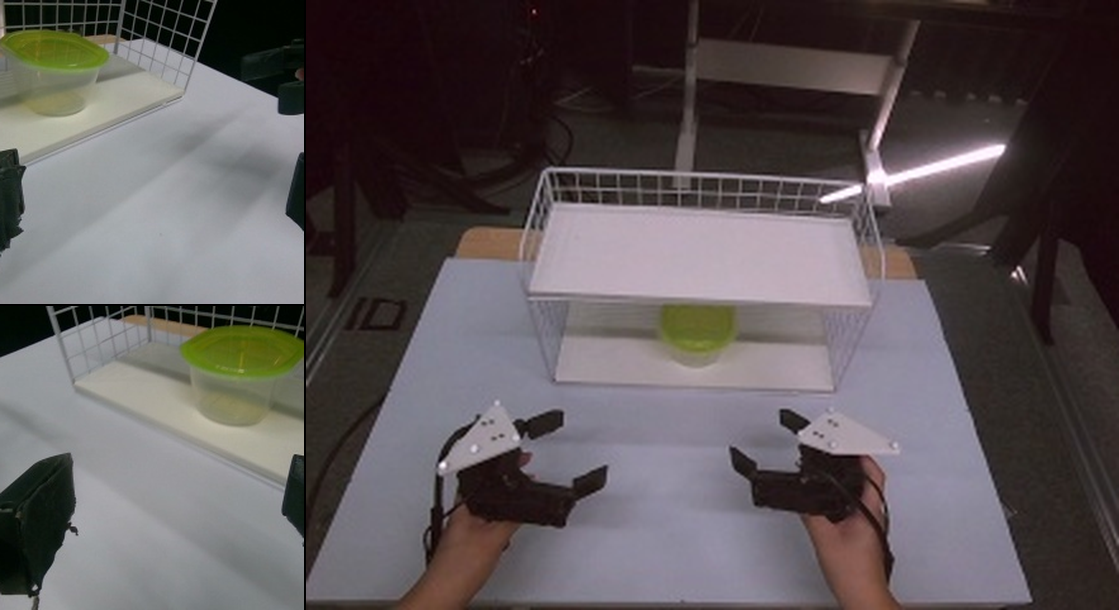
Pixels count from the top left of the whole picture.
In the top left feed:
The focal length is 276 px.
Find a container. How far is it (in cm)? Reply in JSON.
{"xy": [52, 71], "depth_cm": 24.7}
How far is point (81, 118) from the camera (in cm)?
30.6
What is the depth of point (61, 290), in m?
0.171
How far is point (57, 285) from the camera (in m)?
0.173
